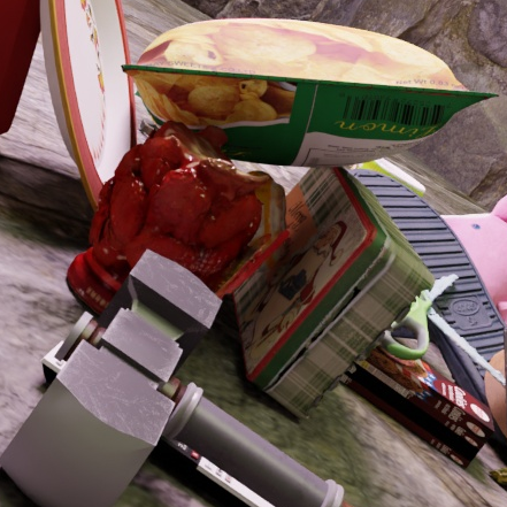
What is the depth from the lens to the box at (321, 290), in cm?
66.3
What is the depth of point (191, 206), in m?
0.521
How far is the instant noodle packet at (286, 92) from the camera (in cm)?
66.6
